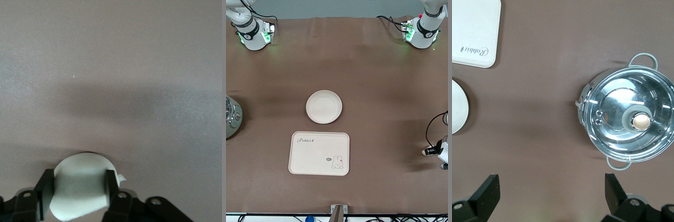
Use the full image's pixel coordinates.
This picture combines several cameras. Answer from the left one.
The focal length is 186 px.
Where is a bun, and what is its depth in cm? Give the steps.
Location: (80, 191)
Edge pixels: (70, 156), (92, 212)
Size in the image = √((92 - 70)² + (212 - 156)²) = 60 px
Actual size ≈ 5.0 cm
Depth = focal length × actual size / size in the image = 186 × 5.0 / 60 = 15.5 cm
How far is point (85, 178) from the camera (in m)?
0.15
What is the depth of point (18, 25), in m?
0.16
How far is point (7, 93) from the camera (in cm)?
16.4
